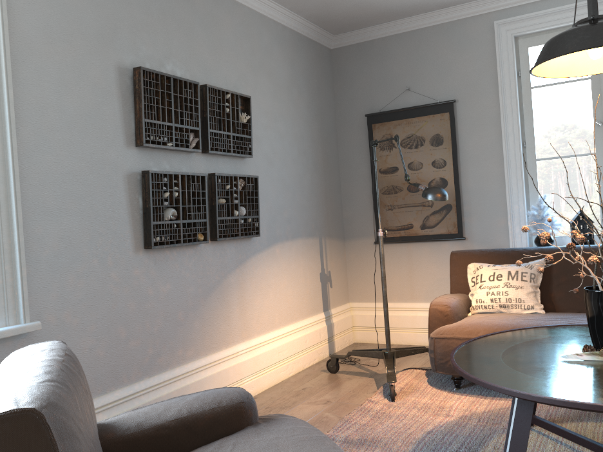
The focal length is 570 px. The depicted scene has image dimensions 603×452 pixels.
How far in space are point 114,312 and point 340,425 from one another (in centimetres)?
128

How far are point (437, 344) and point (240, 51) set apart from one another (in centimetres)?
233

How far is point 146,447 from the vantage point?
5.88ft

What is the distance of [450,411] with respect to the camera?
3131mm

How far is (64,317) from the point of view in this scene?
8.51 feet

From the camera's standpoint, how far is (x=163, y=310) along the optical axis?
3.14 metres

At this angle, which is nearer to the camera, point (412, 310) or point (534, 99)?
point (534, 99)

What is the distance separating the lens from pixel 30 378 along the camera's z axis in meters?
1.34

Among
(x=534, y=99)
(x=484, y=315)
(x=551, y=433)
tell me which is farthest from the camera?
(x=534, y=99)

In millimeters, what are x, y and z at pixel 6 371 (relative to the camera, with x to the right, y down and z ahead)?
(-746, 369, 1460)

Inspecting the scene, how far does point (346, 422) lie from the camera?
3019 millimetres

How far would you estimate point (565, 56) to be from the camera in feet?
8.05

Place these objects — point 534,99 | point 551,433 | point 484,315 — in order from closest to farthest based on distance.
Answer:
point 551,433, point 484,315, point 534,99

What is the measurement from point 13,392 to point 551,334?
2353mm

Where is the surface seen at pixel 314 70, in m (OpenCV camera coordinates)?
(0.11, -1.32, 4.85)

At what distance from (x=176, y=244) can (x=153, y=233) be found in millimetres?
194

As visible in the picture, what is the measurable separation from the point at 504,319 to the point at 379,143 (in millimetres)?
2047

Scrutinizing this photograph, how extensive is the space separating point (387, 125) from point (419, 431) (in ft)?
9.07

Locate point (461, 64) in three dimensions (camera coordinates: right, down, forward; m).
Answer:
(1.29, -1.30, 4.58)

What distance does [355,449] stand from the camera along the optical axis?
270 cm

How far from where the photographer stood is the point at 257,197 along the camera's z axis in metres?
3.87

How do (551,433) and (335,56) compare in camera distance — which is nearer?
(551,433)
